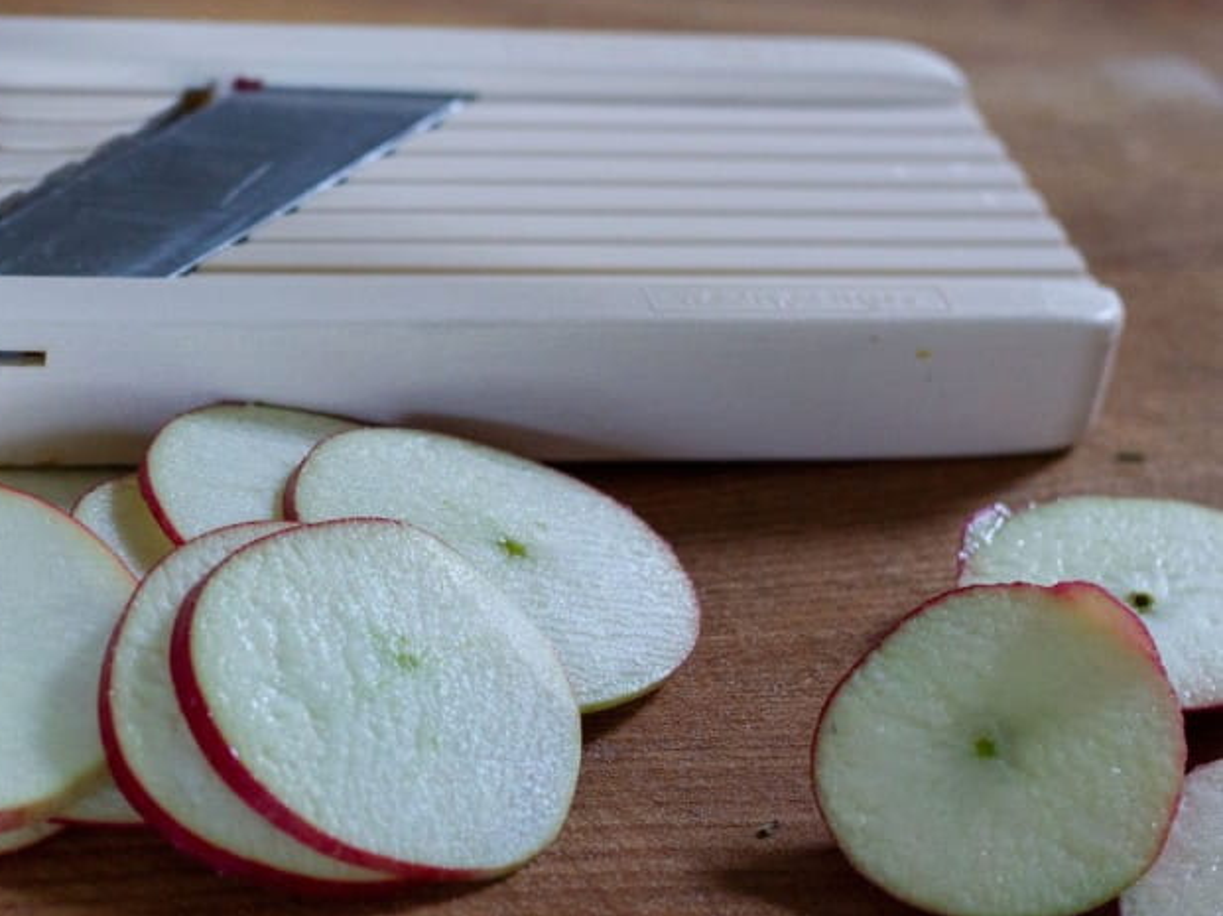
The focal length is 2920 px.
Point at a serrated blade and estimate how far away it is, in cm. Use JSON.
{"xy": [192, 182], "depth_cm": 50.8}
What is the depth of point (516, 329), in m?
0.477
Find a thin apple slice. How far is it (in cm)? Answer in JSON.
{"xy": [381, 700], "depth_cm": 41.1}
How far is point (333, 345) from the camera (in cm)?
47.3
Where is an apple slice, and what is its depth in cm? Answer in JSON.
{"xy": [522, 546], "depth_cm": 45.4}
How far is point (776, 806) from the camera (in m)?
0.428
